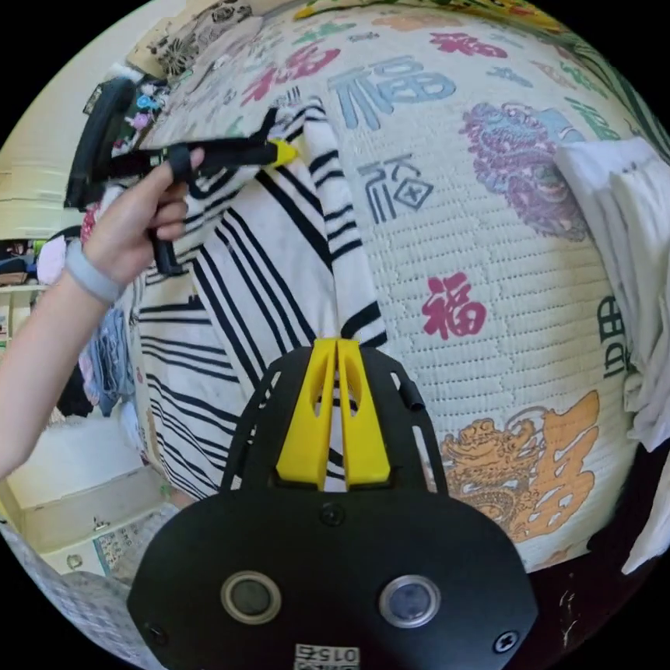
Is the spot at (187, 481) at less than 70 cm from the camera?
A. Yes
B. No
A
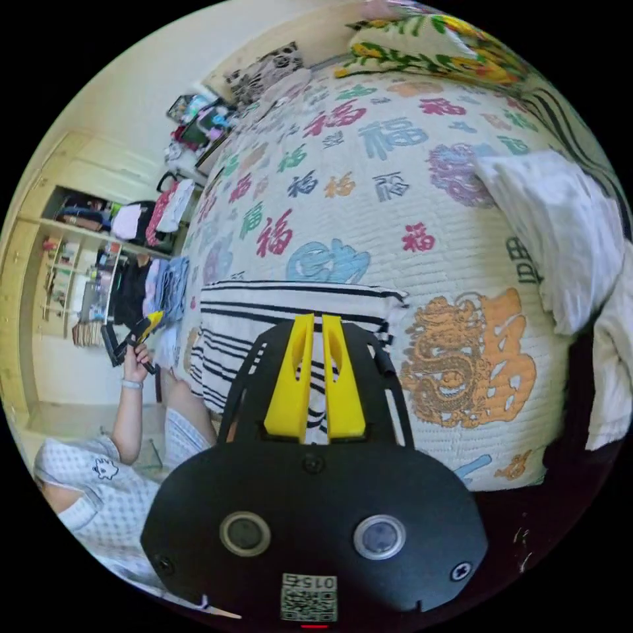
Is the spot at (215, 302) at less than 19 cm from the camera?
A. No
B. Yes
A
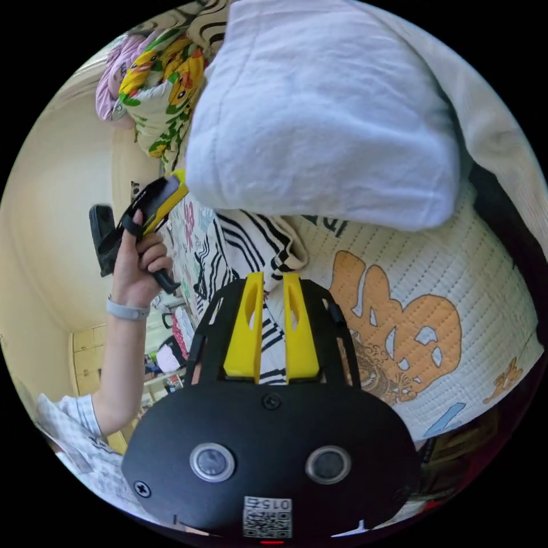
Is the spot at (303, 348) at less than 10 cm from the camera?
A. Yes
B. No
A
